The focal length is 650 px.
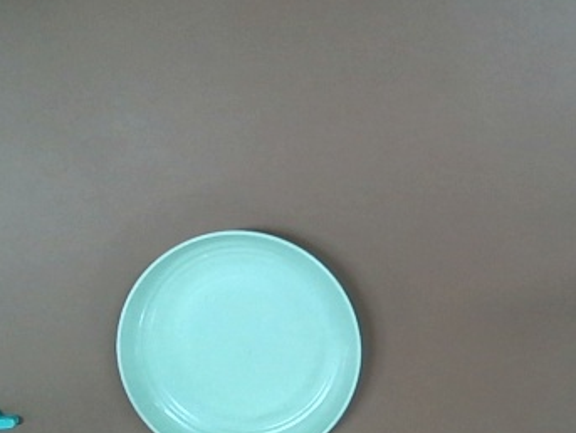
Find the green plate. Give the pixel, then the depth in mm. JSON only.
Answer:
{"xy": [239, 348], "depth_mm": 549}

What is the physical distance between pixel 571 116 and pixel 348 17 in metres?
0.196

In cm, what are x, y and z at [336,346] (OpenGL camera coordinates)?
(4.1, -10.8, -53.5)

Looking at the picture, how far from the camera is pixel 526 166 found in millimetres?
517

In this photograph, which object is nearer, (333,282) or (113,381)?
(333,282)

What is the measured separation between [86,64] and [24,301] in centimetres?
20.6

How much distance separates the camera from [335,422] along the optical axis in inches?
20.72

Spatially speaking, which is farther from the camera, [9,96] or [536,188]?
[9,96]

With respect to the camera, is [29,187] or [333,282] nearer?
[333,282]

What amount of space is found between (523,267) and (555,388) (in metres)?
0.109

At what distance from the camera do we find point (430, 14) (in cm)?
51.5

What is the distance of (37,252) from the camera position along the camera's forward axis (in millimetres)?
562

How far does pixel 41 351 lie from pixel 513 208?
0.417m

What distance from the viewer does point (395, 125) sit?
1.721 ft

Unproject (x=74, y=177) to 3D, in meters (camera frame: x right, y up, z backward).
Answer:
(-0.175, 0.032, -0.553)

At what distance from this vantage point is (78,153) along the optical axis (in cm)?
55.1

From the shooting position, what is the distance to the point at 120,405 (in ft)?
1.861

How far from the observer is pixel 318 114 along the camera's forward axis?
53.0 cm
